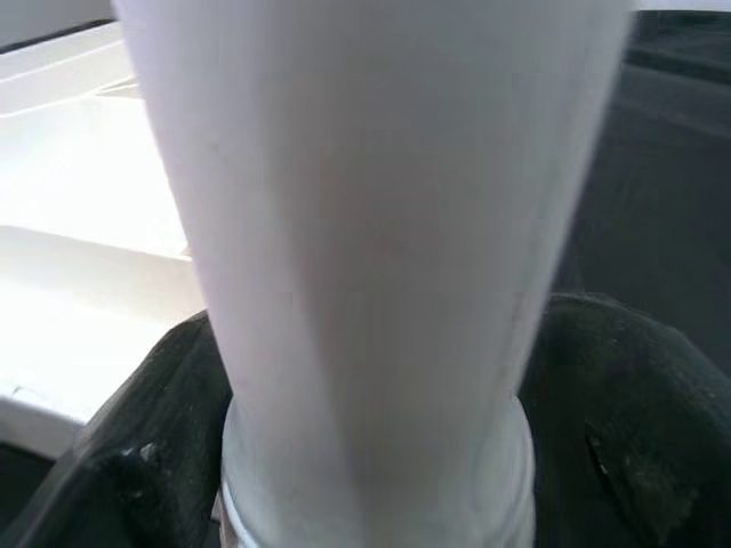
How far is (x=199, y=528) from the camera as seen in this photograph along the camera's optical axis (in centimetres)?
6.2

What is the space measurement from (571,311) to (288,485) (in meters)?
0.049

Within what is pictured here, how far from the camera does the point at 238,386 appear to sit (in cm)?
6.4

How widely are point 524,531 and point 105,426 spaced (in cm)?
5.8

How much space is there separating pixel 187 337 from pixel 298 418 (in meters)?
0.022

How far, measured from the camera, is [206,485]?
6.3cm

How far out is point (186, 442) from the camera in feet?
0.197

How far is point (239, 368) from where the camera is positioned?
6.2 cm

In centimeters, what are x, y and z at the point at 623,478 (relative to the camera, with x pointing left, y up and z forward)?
(-3.5, -2.9, 6.4)

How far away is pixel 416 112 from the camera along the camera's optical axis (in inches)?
1.82

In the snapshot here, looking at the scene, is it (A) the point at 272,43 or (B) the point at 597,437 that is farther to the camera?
(B) the point at 597,437

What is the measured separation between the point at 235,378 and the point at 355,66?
4.3cm

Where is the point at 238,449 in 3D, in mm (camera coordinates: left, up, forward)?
(18, -26, 66)

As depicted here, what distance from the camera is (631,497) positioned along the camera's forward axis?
0.063 metres

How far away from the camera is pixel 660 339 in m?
0.063

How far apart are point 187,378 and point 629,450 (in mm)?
61

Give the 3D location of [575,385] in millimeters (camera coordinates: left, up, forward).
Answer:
(-32, -17, 70)

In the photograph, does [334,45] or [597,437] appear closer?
[334,45]

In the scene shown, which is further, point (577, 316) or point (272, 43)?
point (577, 316)

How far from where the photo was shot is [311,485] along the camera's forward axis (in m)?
0.059

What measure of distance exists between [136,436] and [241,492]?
0.059 ft
